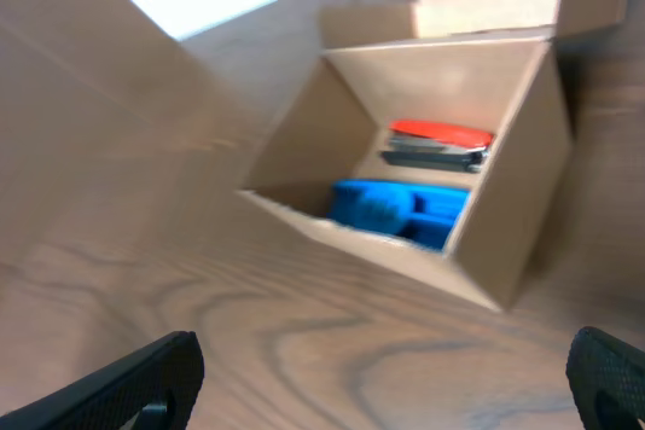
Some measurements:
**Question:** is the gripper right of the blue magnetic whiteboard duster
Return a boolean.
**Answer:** False

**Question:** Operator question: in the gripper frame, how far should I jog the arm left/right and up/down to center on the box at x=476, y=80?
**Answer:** Right 6.4 centimetres, up 4.5 centimetres

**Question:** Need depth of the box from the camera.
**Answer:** 26.5 centimetres

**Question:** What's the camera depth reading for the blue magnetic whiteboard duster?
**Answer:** 29.2 centimetres

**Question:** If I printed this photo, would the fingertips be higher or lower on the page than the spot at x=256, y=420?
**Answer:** Higher

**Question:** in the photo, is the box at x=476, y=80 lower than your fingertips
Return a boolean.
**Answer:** False

